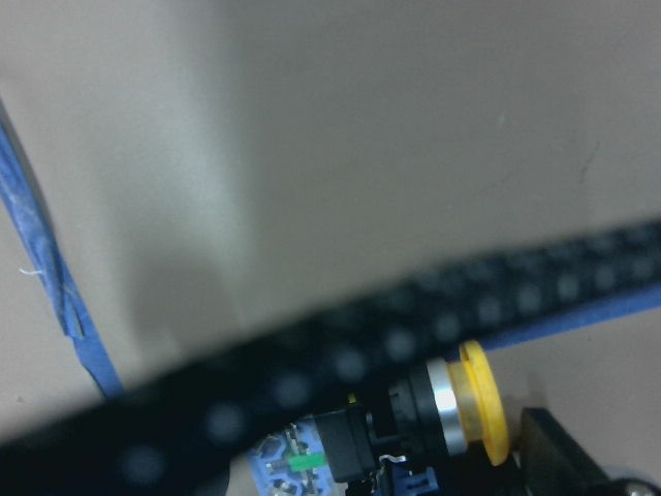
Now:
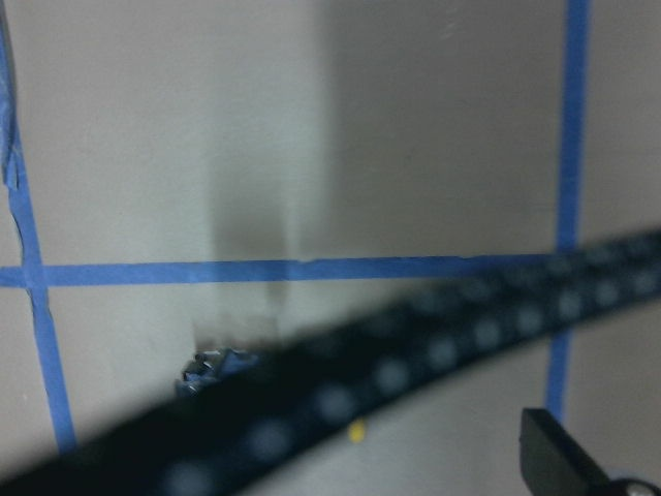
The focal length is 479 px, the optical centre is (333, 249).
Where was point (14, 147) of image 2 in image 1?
[66, 287]
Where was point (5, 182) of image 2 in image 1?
[67, 332]
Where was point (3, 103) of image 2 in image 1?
[38, 238]
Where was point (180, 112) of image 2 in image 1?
[263, 192]
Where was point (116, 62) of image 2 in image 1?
[166, 150]
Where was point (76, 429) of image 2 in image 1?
out of view
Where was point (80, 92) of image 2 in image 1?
[130, 200]
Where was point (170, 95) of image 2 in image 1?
[247, 174]
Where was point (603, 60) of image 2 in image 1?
out of view
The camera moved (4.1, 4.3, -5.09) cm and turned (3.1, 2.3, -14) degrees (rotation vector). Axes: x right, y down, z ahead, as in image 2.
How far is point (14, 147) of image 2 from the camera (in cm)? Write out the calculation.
In image 1: (66, 287)
Lens distortion: small
Corrected for the turn = (66, 287) rotated by (-3.1, -2.3, 14) degrees = (35, 244)
Shift in y = 244 - 147 = 97 px
Pixels from centre = 244 - 249 = -5 px
Depth = (focal length × move down - pixels from centre × move ahead) / shift = (479 × 4.3 - (-5) × (-5.09)) / 97 = (2059.7 - 25.45) / 97 = 2034.25 / 97 = 21.0 cm
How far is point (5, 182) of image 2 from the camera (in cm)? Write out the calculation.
In image 1: (67, 332)
Lens distortion: small
Corrected for the turn = (67, 332) rotated by (-3.1, -2.3, 14) degrees = (23, 289)
Shift in y = 289 - 182 = 107 px
Pixels from centre = 289 - 249 = 40 px
Depth = (focal length × move down - pixels from centre × move ahead) / shift = (479 × 4.3 - 40 × (-5.09)) / 107 = (2059.7 - (-203.6)) / 107 = 2263.3 / 107 = 21.2 cm
